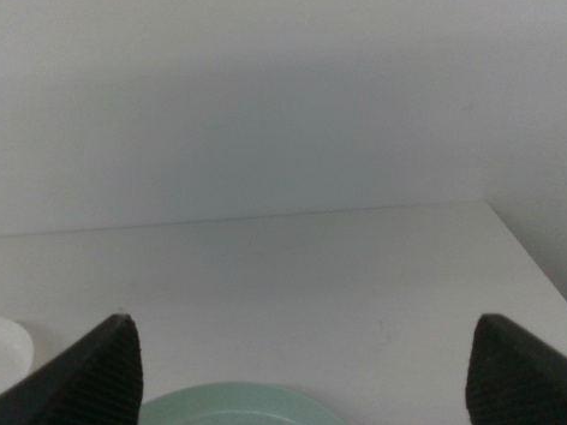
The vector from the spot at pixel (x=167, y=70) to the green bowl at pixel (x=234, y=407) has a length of 38.4cm.
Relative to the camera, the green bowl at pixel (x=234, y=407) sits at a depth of 35.5cm.
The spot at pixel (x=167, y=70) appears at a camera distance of 59.4cm.
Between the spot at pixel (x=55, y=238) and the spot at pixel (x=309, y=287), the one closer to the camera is the spot at pixel (x=309, y=287).
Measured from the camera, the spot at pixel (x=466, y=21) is 57.8cm away.
